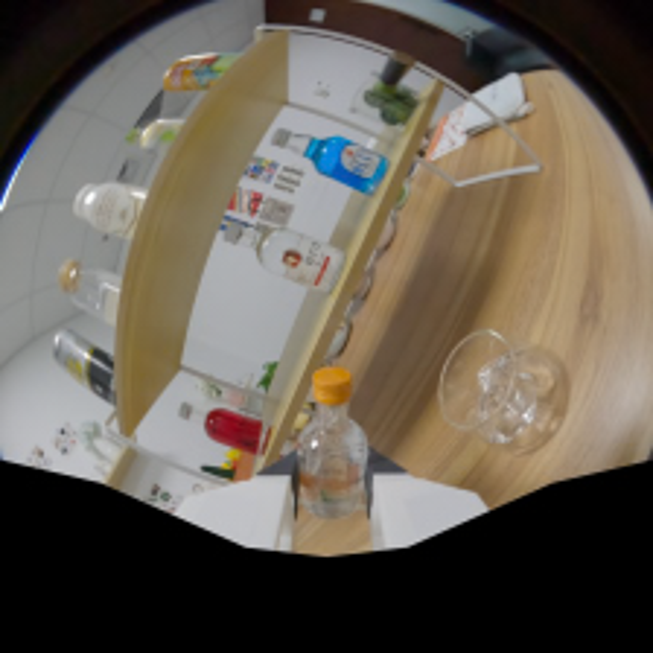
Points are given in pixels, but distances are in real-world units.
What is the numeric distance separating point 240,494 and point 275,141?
242 mm

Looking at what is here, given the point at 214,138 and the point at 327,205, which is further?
the point at 327,205

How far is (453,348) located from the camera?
26.6 cm

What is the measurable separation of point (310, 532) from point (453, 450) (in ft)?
1.24

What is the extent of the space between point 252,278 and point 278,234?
6.147 ft

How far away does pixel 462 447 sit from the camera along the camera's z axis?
0.645 ft

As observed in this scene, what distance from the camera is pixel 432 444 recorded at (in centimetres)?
23.5

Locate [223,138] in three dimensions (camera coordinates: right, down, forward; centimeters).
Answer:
(-10.5, -19.2, 18.6)

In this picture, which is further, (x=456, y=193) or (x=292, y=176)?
(x=292, y=176)

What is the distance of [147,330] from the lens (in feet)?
0.71

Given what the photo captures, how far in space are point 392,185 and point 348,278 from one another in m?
0.08

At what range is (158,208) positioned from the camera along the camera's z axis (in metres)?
0.15

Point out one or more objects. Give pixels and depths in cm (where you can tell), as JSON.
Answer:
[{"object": "red bottle", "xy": [234, 427], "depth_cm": 23.0}, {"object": "blue bottle", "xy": [339, 155], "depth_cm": 16.6}, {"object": "glass", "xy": [502, 389]}, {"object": "small clear bottle", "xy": [333, 464]}]

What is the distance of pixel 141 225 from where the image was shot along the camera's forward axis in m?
0.14

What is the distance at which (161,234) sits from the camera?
0.18m

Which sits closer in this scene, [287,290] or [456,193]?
[456,193]

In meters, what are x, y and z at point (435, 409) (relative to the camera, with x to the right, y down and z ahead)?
(0.121, 0.090, 0.255)

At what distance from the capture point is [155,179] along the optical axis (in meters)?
0.13
